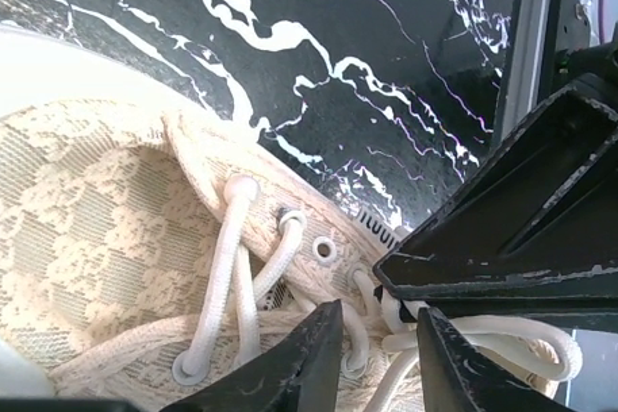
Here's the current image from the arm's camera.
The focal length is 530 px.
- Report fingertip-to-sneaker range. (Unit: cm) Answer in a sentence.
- The distance from the fingertips to the sneaker is 6.7 centimeters.
